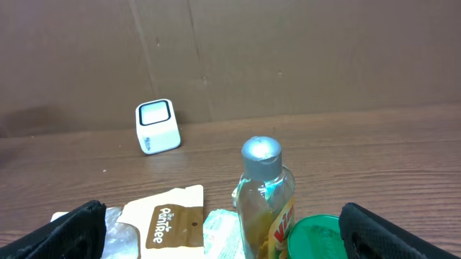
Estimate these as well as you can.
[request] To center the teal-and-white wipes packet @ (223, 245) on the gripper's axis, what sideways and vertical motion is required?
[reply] left: 0.6 centimeters, down: 16.0 centimeters
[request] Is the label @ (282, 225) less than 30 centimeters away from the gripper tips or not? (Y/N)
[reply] Y
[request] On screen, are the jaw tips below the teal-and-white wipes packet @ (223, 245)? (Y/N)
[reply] N
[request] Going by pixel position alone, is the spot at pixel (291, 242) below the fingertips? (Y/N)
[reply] Y
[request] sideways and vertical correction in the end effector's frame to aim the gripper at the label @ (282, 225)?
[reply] right: 4.5 centimeters, down: 8.5 centimeters
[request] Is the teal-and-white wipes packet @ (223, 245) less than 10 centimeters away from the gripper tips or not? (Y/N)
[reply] N
